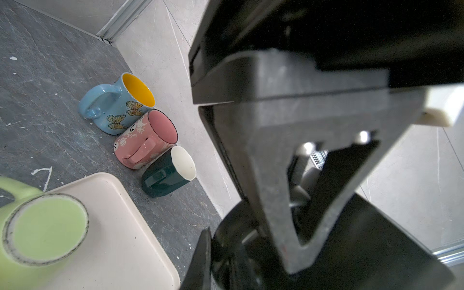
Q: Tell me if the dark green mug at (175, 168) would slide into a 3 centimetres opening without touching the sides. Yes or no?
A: No.
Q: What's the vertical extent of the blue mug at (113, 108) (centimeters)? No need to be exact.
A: 12
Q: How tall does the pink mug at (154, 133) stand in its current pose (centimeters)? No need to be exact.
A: 12
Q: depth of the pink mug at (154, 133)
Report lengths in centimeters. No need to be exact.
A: 33
